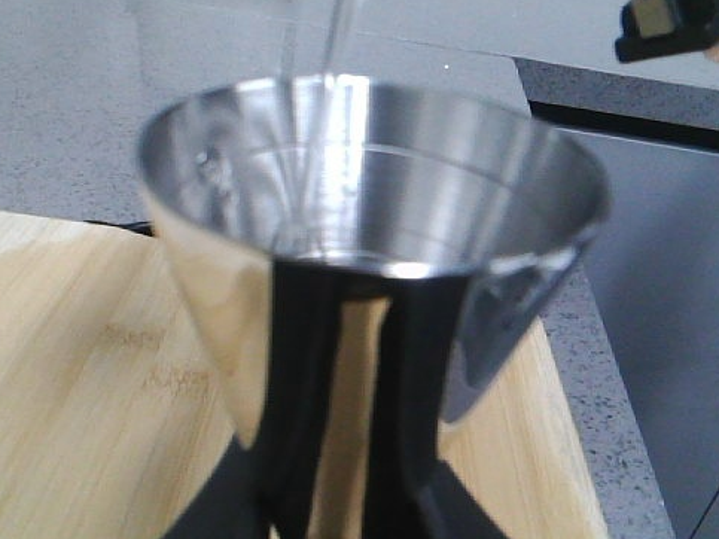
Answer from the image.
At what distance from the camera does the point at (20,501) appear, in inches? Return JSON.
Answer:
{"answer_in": 7.4}
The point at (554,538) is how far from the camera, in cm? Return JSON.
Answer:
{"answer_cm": 20.4}
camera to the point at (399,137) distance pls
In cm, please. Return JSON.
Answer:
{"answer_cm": 13.9}
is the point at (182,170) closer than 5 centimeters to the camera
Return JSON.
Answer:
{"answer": false}
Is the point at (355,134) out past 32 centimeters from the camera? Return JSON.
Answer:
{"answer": false}
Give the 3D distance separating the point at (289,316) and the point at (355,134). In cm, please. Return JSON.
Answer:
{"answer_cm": 7.5}
